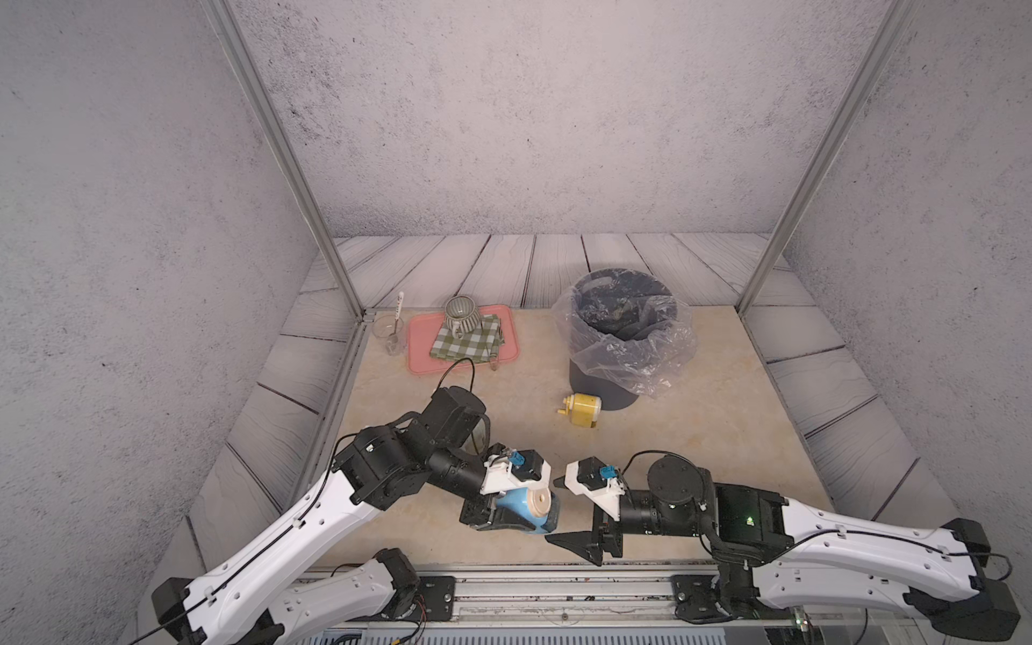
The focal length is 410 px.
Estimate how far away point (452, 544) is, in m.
0.814
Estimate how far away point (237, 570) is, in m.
0.398
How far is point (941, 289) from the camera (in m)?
0.668
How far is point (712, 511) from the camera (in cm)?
46.9
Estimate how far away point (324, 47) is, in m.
0.766
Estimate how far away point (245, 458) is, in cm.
77.7
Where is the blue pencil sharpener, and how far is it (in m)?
(534, 504), 0.556 m
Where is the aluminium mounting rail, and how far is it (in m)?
(430, 597), 0.744 m
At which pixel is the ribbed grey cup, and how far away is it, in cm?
(463, 318), 111.2 cm
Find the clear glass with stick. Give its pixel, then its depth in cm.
(390, 327), 112.6 cm
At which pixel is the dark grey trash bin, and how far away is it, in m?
(621, 320), 0.974 m
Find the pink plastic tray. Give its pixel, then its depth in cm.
(423, 328), 118.8 cm
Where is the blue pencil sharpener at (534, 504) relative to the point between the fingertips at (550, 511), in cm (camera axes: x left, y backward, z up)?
2.3, 3.9, 2.7
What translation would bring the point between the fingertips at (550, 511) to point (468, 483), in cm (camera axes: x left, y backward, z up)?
10.9, 6.5, 6.5
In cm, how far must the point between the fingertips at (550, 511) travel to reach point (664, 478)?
19.5
